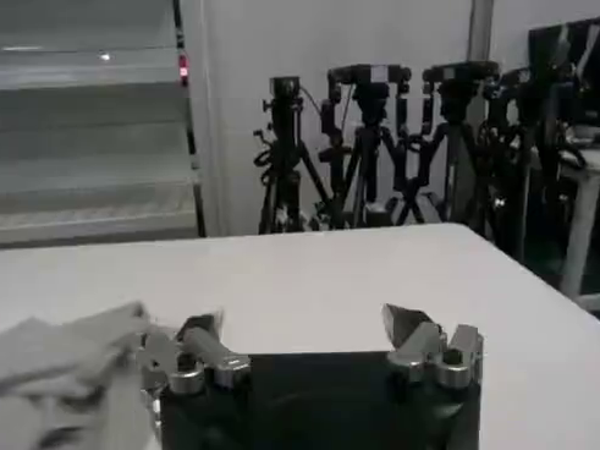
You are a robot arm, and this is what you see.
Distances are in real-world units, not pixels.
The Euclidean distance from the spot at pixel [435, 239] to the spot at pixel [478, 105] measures one hundred twelve centimetres.
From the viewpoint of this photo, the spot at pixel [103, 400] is thirty-two centimetres away.
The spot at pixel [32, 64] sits one hundred twenty-seven centimetres from the camera.
